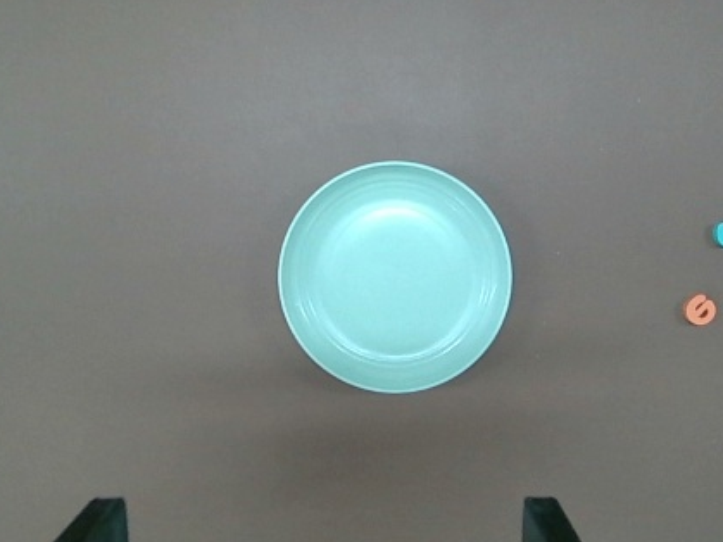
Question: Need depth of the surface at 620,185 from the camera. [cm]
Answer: Around 57.6 cm

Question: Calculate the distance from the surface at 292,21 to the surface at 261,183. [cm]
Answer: Around 14.2 cm

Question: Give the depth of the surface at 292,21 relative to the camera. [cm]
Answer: Around 57.2 cm

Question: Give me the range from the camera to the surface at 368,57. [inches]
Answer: Around 22.6 in

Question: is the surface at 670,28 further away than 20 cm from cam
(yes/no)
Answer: Yes

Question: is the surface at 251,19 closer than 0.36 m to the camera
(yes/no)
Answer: No

